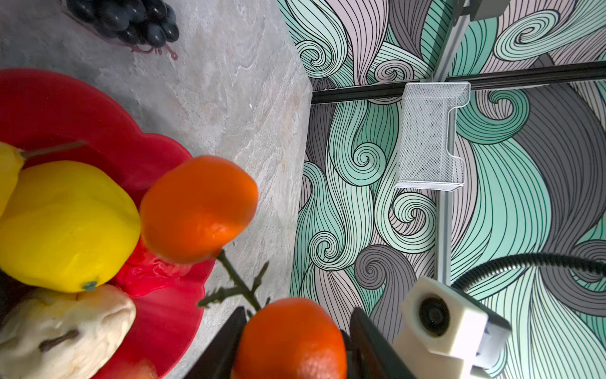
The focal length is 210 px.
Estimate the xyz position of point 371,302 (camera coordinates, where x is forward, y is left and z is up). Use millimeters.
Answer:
(624, -213, -294)

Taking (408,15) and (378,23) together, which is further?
(378,23)

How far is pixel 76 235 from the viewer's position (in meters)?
0.120

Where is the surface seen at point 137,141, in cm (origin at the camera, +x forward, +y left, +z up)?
(17.6, 13.4, 4.2)

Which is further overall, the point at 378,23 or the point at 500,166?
the point at 500,166

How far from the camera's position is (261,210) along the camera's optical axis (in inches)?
17.75

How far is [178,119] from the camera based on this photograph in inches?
10.23

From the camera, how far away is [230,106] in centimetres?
34.7

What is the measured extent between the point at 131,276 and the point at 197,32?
281 mm

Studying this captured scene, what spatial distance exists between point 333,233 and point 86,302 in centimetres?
61.6

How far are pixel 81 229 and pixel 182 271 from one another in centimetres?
8.3

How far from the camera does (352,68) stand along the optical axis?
0.656m

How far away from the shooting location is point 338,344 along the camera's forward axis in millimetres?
76

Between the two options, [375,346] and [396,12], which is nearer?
[375,346]

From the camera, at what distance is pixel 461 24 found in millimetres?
461

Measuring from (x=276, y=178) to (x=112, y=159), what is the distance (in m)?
0.347

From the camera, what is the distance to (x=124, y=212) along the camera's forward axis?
0.486ft
